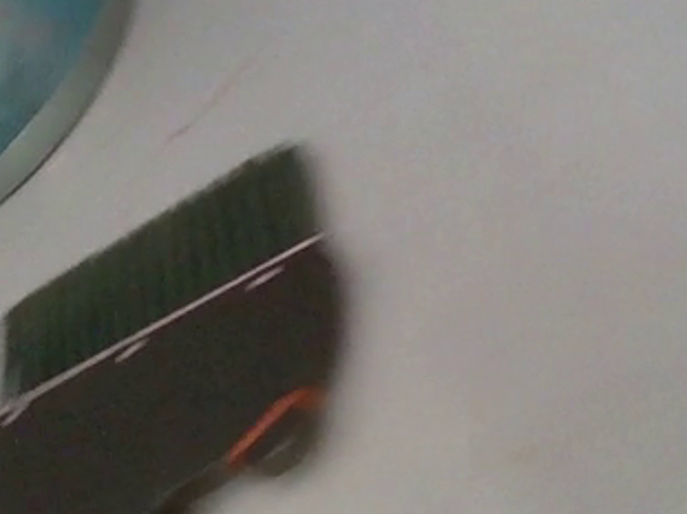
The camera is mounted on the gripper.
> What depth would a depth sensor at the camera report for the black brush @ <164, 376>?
11.1 in
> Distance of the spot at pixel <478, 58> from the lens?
11.8 in
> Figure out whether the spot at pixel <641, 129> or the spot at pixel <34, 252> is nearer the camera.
The spot at pixel <641, 129>
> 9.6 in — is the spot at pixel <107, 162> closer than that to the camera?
No
